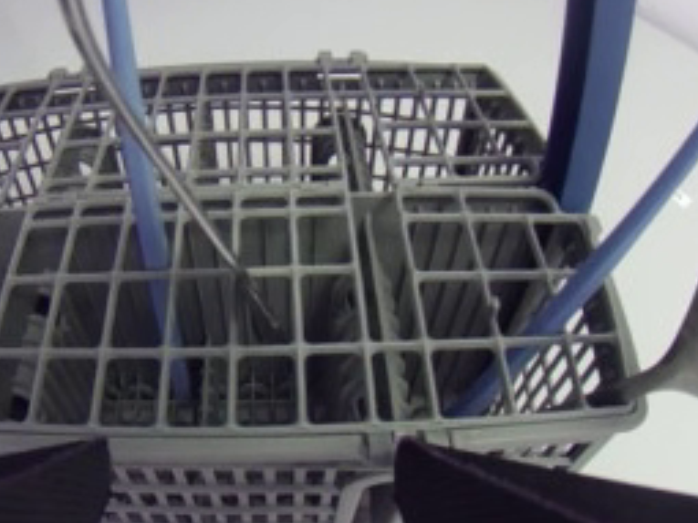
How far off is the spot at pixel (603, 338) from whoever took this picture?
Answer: The spot at pixel (603, 338) lies at roughly 0.142m from the camera.
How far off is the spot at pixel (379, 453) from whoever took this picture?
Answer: The spot at pixel (379, 453) lies at roughly 0.122m from the camera.
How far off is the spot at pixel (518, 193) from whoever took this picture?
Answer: The spot at pixel (518, 193) lies at roughly 0.169m from the camera.
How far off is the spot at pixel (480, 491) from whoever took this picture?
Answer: The spot at pixel (480, 491) lies at roughly 0.081m from the camera.
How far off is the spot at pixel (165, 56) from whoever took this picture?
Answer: The spot at pixel (165, 56) lies at roughly 0.454m from the camera.
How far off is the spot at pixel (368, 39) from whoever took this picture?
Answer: The spot at pixel (368, 39) lies at roughly 0.486m from the camera.
